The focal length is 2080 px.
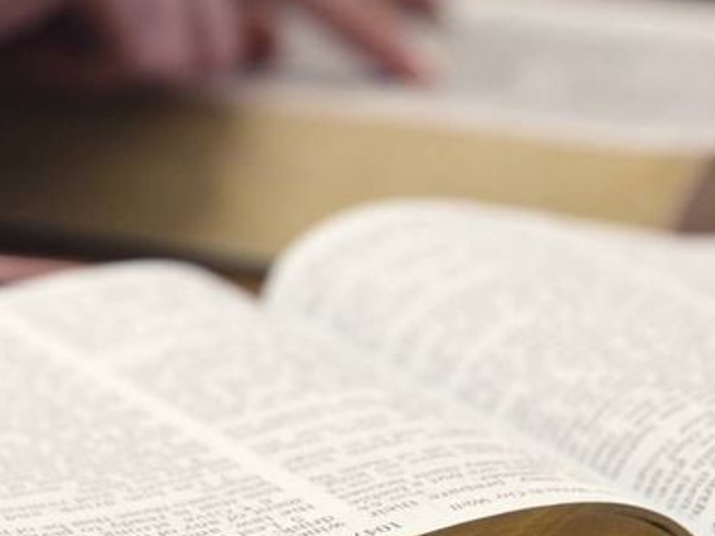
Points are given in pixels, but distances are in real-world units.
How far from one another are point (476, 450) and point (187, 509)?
0.08 meters

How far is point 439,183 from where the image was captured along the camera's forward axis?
0.83 meters

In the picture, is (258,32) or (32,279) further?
(258,32)

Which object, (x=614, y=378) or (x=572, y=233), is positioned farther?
(x=572, y=233)

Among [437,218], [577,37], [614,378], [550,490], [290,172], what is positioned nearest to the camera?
[550,490]

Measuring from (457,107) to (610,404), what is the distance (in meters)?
0.33

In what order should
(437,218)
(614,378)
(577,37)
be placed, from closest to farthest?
(614,378) → (437,218) → (577,37)

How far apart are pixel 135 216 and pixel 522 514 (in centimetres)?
41

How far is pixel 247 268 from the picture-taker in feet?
2.71

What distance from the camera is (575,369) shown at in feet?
1.90

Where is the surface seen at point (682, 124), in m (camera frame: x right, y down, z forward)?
(0.13, -0.06, 0.84)

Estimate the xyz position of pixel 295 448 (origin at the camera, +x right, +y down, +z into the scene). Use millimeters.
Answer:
(-15, 45, 519)

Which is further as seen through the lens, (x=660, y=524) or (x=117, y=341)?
(x=117, y=341)

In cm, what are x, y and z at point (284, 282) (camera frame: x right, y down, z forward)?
(-2, 0, 67)

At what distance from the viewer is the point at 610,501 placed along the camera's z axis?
476 mm

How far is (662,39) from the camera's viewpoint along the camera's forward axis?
100cm

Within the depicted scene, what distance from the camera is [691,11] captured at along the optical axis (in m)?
1.12

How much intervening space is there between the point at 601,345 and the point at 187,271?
150 mm

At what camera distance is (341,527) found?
1.53 feet

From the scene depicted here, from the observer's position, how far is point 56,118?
899 mm

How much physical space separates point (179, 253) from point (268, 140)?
6 centimetres

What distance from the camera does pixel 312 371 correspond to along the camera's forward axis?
578 mm

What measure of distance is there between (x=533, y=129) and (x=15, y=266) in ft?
0.71
